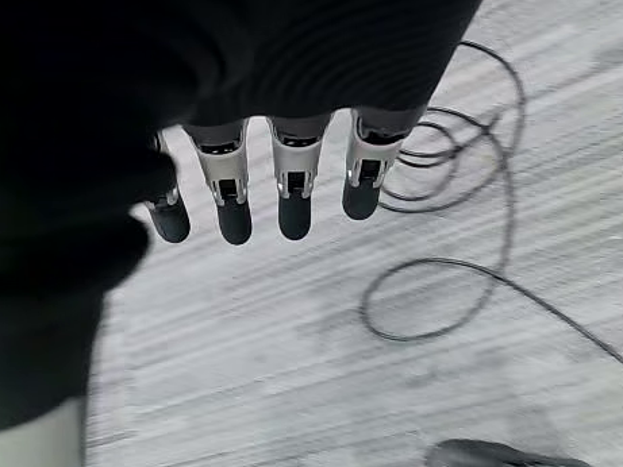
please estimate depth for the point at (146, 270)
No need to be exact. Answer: 90 cm
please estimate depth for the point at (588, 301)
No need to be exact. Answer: 57 cm
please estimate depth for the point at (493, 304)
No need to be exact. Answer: 63 cm
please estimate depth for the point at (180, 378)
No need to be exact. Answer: 80 cm
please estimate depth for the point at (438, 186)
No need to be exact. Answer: 67 cm
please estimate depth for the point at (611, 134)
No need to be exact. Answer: 60 cm
